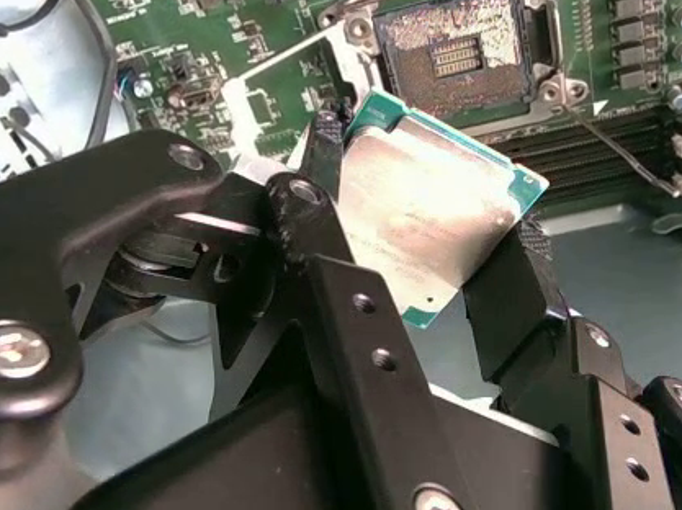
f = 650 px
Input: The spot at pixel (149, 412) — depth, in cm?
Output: Roughly 28.9 centimetres
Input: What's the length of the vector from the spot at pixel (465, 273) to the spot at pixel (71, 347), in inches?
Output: Roughly 3.8 inches
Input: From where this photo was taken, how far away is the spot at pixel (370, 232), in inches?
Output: Roughly 5.7 inches
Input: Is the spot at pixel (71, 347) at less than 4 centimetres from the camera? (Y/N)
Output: N
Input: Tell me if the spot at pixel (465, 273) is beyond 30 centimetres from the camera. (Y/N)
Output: N
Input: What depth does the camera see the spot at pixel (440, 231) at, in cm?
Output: Roughly 14.4 centimetres
